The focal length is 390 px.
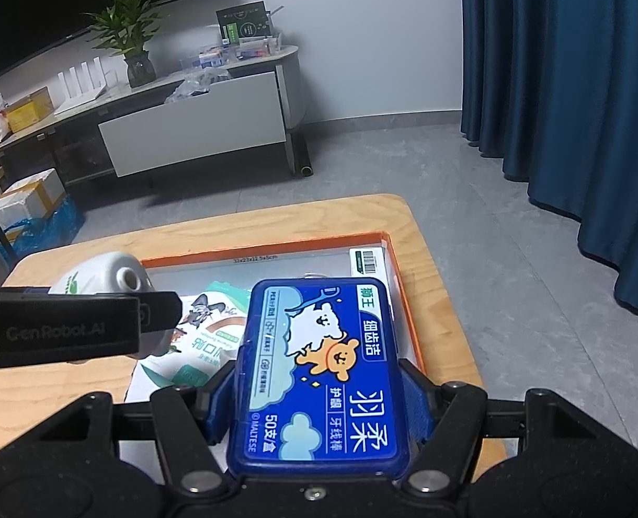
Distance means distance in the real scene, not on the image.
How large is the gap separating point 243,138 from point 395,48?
76.1 centimetres

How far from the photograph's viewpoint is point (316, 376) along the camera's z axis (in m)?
0.118

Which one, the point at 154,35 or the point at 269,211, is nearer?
the point at 269,211

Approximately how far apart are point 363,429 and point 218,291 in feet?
0.755

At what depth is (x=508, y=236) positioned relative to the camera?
98.8cm

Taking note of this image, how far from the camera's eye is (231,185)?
138.8cm

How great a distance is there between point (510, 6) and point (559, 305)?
37.74 inches

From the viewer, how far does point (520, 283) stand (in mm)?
846

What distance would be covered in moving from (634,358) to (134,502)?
0.923 meters

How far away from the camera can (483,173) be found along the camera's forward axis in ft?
4.162

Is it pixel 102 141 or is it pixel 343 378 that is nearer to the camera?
pixel 343 378

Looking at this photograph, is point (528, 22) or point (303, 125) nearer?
point (528, 22)

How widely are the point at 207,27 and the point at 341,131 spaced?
0.728 meters

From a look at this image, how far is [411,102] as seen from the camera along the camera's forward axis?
155.6 centimetres

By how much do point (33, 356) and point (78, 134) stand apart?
147.9cm

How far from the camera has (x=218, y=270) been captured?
0.341 m

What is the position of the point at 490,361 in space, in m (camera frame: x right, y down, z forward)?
(0.336, 0.198, 0.694)

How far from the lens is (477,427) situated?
0.072 m

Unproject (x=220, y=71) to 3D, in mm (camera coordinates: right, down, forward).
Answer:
(-304, -585, 1090)

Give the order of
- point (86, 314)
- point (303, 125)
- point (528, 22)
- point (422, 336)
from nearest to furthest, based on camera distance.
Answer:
point (86, 314) < point (422, 336) < point (528, 22) < point (303, 125)

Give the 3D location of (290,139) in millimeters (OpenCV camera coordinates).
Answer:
(-95, -403, 1277)

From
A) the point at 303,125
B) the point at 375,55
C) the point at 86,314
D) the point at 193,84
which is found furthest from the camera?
the point at 303,125

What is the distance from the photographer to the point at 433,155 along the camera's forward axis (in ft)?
4.617
